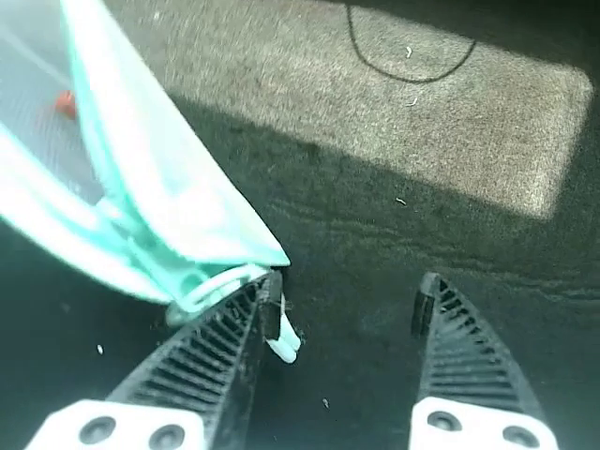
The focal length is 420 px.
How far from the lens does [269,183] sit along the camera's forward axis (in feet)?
0.977

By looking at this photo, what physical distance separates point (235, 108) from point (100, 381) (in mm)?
204

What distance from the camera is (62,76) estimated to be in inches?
11.95

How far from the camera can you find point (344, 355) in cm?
27.6

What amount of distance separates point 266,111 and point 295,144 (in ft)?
0.110

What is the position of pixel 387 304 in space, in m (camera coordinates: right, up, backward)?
(0.060, -0.057, -0.280)

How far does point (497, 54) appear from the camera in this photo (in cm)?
30.8

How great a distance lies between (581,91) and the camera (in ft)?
0.987

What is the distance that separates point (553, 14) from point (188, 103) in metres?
0.274

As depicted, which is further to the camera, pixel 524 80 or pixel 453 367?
pixel 524 80

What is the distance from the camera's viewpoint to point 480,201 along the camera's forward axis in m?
0.289

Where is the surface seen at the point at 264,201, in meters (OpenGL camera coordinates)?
(-0.022, 0.012, -0.296)

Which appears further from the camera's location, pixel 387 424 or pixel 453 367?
pixel 387 424

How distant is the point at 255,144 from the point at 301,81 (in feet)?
0.192

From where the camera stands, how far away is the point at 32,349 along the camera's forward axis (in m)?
0.274

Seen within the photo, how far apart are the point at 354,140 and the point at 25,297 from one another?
0.243 m

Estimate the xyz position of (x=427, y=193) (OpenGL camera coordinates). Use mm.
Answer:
(90, 17, -292)

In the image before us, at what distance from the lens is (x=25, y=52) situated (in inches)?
11.88

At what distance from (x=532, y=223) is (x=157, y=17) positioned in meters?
0.309

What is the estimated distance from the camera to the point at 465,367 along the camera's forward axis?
0.093 metres

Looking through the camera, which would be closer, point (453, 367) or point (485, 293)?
point (453, 367)
